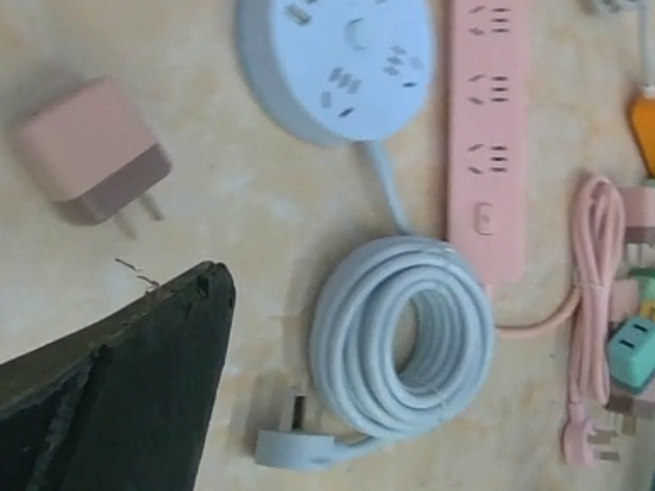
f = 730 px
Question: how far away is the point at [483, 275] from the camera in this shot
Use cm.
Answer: Close to 42.8 centimetres.

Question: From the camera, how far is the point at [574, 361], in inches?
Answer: 21.2 inches or so.

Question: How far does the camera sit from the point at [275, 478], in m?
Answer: Its depth is about 0.380 metres.

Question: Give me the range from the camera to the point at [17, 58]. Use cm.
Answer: Its depth is about 29.6 centimetres.

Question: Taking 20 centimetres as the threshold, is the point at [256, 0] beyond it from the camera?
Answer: yes

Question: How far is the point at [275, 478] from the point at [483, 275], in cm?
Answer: About 15.9 centimetres apart.

